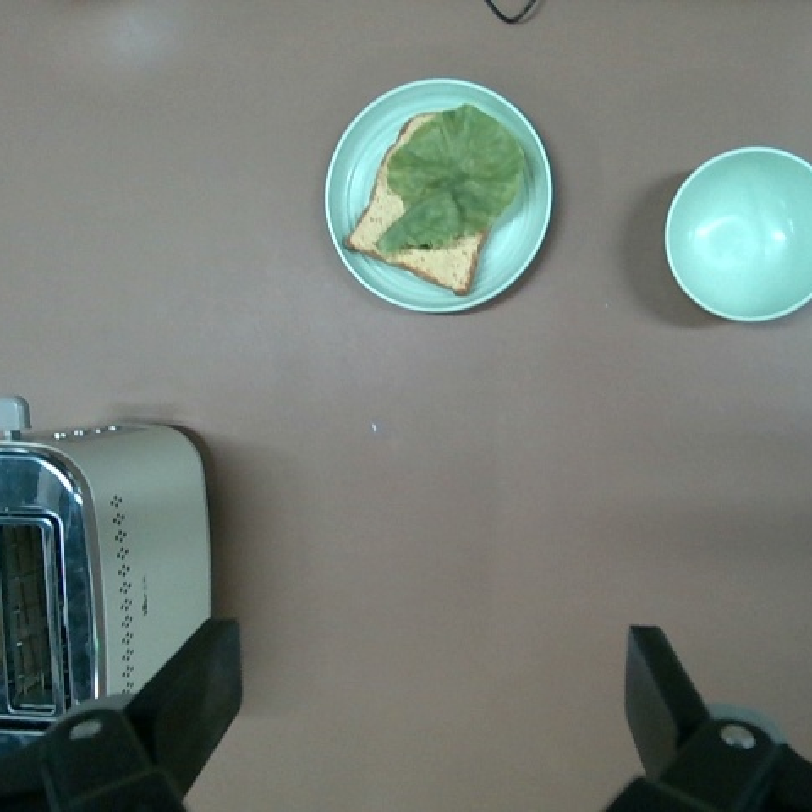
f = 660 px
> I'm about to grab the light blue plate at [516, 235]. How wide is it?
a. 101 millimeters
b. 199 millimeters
b
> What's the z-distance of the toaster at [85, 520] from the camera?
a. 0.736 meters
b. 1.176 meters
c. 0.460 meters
c
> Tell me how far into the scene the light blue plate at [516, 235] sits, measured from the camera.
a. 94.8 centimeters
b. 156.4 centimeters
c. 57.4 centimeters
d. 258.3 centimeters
c
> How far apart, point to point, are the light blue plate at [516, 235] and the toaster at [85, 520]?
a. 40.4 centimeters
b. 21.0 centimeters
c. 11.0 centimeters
a
